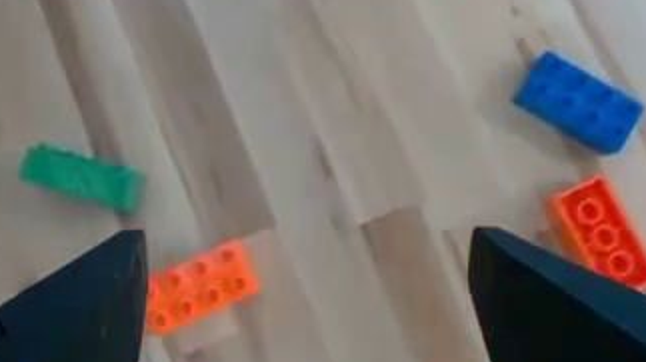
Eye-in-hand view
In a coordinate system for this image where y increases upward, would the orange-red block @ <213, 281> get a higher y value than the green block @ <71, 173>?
no
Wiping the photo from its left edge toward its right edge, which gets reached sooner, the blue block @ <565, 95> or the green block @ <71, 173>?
the green block
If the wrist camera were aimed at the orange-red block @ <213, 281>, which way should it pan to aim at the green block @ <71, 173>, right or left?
left
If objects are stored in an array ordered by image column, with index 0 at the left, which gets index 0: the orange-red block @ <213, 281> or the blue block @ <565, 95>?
the orange-red block
